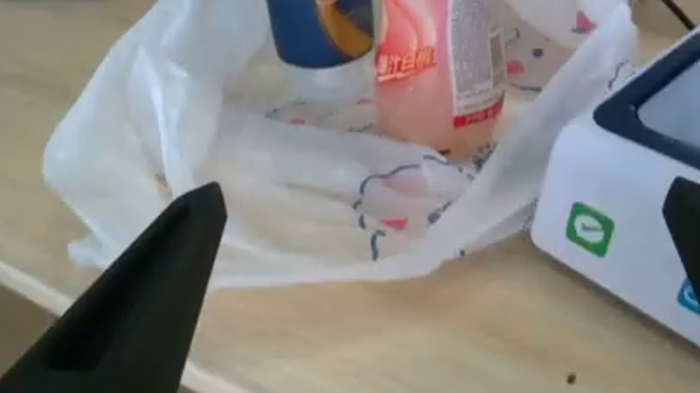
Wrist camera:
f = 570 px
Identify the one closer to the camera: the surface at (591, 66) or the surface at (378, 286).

surface at (378, 286)

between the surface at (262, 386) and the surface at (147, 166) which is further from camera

surface at (147, 166)

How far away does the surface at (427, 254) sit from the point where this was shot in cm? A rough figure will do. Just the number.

22

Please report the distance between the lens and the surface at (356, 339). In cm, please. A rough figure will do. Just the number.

22

